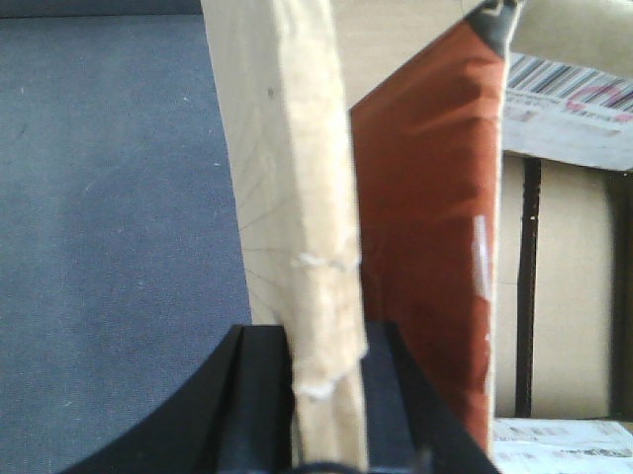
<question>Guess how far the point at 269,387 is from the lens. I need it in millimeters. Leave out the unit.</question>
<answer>85</answer>
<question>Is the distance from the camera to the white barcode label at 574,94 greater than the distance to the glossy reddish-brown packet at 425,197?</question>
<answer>yep</answer>
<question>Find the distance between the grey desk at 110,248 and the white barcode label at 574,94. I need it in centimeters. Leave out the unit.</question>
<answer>47.0</answer>
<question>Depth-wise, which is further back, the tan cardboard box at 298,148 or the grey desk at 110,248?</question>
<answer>grey desk</answer>
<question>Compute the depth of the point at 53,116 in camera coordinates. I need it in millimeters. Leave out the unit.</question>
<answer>607</answer>
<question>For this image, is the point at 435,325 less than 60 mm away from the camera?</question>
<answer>nope</answer>
